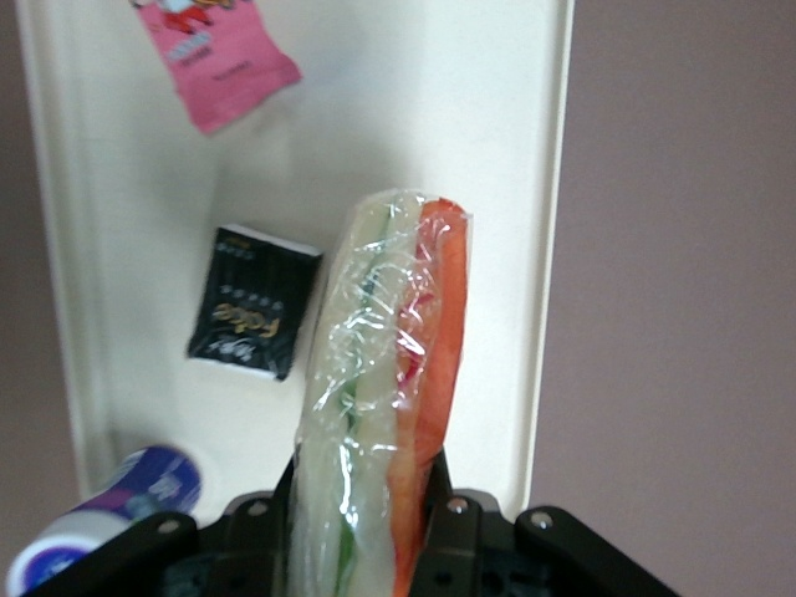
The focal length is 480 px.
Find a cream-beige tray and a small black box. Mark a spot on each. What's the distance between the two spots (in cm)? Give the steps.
Cream-beige tray: pixel (498, 149), depth ~ 25.4 cm
Small black box: pixel (255, 301), depth ~ 24.0 cm
Offset in the image plane ~ 14.8 cm
Depth offset = 25.4 - 24.0 = 1.4 cm
Total distance = sqrt(offset in the image plane**2 + depth offset**2) = sqrt(14.8**2 + 1.4**2) = 14.9 cm
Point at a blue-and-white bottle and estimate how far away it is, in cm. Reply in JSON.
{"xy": [112, 505], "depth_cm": 22.7}
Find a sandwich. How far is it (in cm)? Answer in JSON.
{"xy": [386, 373], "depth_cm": 12.5}
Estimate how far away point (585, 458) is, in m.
0.29
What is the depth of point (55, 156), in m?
0.25
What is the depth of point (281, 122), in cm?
24.9
